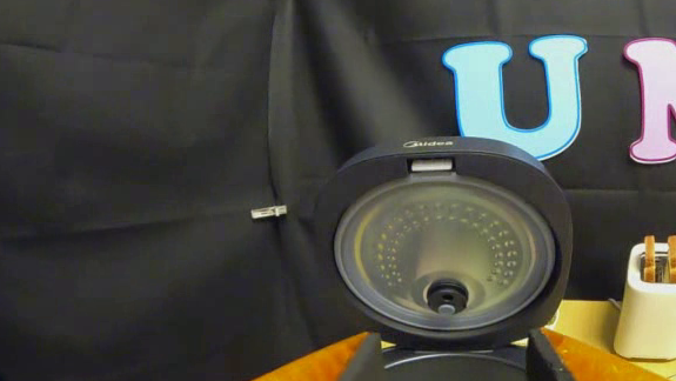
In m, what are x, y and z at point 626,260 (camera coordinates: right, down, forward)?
(0.611, 0.197, 0.633)

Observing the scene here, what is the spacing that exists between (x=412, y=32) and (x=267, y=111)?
0.48 metres

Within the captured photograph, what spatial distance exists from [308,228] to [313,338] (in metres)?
0.44

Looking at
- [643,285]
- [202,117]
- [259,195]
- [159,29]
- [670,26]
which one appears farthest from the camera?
[259,195]

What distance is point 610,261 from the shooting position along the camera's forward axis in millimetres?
657

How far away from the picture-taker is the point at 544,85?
68.2 cm

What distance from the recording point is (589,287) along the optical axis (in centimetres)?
69.1

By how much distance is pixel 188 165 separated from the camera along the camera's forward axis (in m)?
0.88

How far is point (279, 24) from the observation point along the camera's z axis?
3.367ft

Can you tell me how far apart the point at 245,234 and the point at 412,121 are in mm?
566

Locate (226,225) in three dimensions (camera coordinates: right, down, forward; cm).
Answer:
(-30.3, 10.7, 97.7)

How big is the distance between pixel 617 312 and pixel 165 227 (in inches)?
39.91

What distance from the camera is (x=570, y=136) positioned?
67.1 cm

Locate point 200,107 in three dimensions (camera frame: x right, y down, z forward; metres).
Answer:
(-0.361, -0.222, 0.894)

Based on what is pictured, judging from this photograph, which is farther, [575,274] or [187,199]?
[187,199]

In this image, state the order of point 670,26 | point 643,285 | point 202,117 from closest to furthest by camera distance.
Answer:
point 643,285 < point 670,26 < point 202,117

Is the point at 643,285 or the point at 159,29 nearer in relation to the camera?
the point at 643,285

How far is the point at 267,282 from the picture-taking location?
108.3 centimetres

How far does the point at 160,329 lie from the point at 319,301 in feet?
1.66

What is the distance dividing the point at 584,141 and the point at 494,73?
265 millimetres

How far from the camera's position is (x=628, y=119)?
594 millimetres

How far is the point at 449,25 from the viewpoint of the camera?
0.77 metres

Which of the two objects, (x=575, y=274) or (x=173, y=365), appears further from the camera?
(x=173, y=365)
